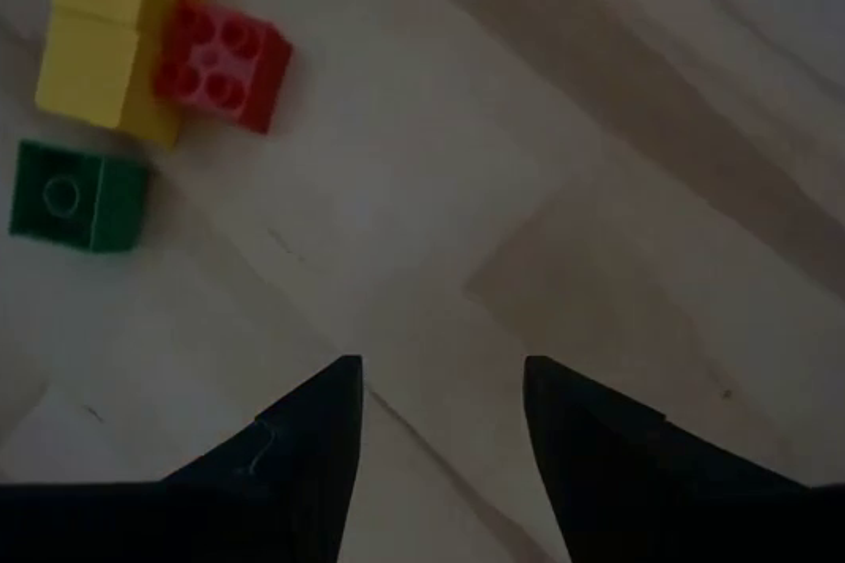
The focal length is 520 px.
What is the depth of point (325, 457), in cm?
7.3
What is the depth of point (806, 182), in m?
0.153
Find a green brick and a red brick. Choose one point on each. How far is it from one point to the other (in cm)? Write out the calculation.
Green brick: at (79, 195), depth: about 16.5 cm
Red brick: at (222, 62), depth: about 15.8 cm
Gap in the image plane: about 6.3 cm
Depth gap = 16.5 - 15.8 = 0.7 cm
Straight-line distance = sqrt(gap in the image plane^2 + depth gap^2) = sqrt(6.3^2 + 0.7^2) = 6.3 cm
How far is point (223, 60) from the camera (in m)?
0.158
